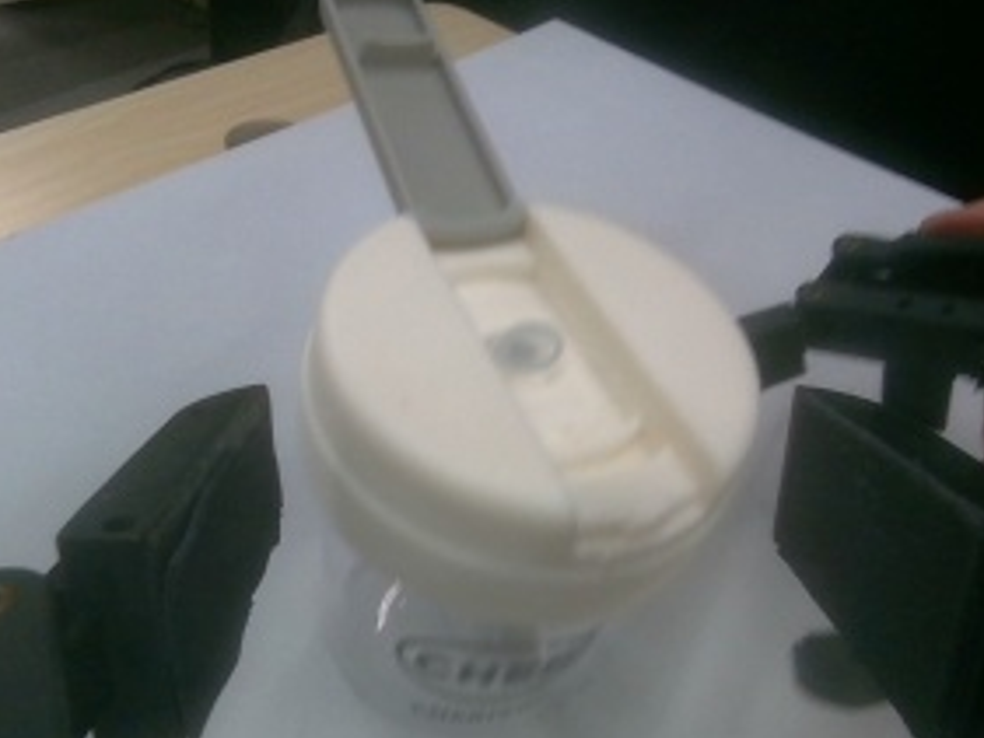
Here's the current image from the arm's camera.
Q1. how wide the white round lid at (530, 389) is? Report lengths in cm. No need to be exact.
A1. The white round lid at (530, 389) measures 7 cm across.

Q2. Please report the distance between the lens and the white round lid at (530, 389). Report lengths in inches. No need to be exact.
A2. The white round lid at (530, 389) has a depth from the camera of 5 in.

